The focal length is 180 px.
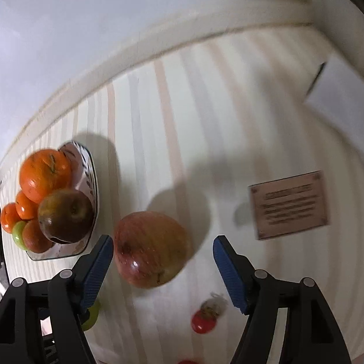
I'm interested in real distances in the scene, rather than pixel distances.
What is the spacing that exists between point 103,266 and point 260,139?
0.527 feet

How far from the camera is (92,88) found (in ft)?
0.798

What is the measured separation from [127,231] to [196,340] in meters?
0.149

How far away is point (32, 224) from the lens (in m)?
0.191

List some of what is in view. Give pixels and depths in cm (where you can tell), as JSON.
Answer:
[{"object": "red-yellow apple", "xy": [151, 248], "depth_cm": 11.1}, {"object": "brown printed plaque", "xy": [289, 204], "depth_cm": 13.5}, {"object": "white folded cloth", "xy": [352, 110]}]

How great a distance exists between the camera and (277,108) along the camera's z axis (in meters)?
0.148

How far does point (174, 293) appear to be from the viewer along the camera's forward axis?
0.157m

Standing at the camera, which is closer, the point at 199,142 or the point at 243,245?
the point at 243,245

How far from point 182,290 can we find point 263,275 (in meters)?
0.110

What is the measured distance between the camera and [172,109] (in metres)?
0.189

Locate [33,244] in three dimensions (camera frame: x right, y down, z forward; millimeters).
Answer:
(-213, 89, 183)

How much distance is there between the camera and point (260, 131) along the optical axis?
0.500 ft

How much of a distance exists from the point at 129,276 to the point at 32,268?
364 mm

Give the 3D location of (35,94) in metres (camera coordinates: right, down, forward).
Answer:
(-0.250, -0.161, 0.210)

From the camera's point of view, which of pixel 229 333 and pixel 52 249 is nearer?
pixel 229 333

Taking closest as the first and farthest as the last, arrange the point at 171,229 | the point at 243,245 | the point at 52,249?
the point at 171,229 < the point at 243,245 < the point at 52,249

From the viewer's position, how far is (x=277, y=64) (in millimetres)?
152

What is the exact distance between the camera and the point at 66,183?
192 mm
